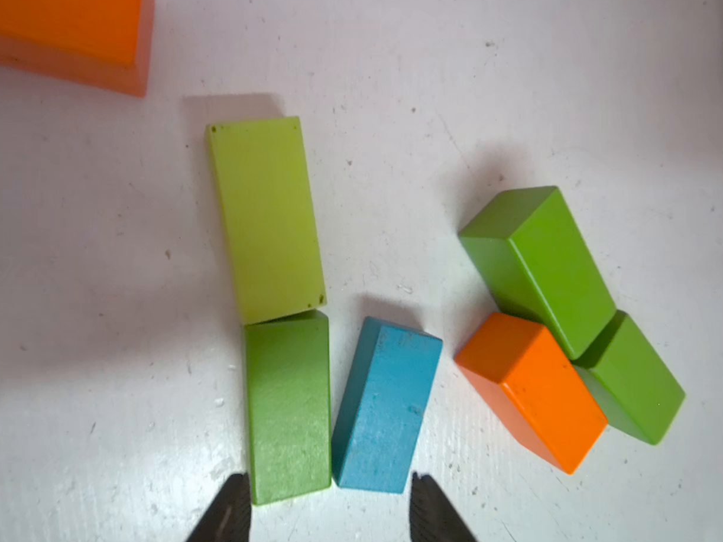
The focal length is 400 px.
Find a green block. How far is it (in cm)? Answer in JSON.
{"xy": [289, 406], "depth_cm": 13.9}
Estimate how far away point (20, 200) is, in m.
0.118
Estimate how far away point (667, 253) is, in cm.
21.5
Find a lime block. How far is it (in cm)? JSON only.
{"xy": [266, 219], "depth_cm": 12.9}
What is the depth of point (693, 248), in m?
0.222
